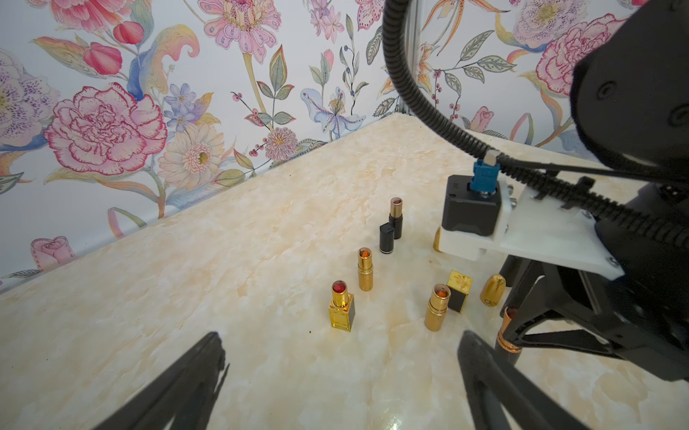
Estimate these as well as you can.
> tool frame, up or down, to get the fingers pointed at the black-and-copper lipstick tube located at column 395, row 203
You'd move down.
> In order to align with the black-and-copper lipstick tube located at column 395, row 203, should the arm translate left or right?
From what I can see, right.
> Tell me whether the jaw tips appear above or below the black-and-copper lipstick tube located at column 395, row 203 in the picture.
The jaw tips appear below the black-and-copper lipstick tube located at column 395, row 203 in the picture.
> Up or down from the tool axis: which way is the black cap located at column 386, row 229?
Shift down.
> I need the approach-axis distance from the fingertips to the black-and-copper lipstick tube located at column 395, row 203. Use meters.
Close to 0.252 m.
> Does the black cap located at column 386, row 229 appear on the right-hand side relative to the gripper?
Yes.
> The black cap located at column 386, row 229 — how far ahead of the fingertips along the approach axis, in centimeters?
About 23.3 cm, forward only.
